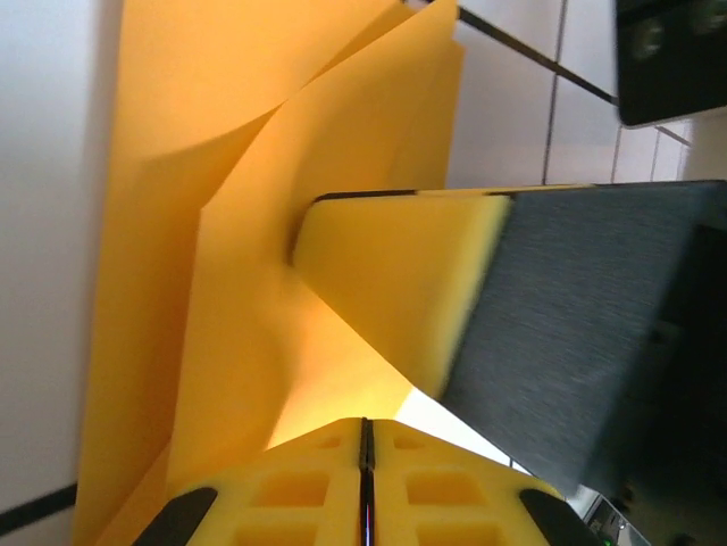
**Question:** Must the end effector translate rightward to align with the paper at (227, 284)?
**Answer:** nope

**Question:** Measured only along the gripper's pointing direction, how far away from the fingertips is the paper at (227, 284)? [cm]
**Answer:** 0.5 cm or so.

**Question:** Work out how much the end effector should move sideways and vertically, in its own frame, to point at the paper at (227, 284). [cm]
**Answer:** Go 2.6 cm left and 3.4 cm up.

